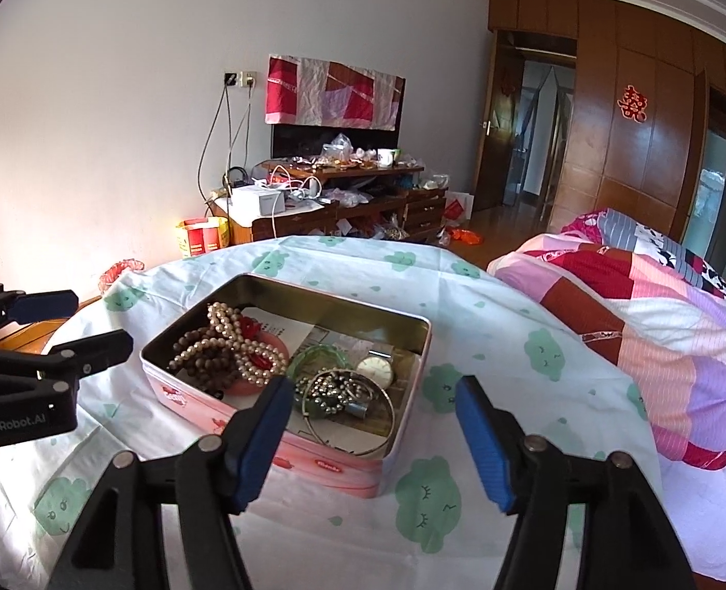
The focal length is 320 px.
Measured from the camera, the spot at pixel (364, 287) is 38.9 centimetres away.
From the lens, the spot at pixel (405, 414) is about 17.6 centimetres away.
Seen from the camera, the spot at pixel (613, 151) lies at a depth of 188.1 centimetres.
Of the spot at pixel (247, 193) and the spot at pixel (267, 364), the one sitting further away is the spot at pixel (247, 193).
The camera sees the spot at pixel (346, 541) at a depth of 14.1 centimetres.
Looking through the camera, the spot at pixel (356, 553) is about 13.4 centimetres away.
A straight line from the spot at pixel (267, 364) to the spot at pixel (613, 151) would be 304.7 centimetres long.
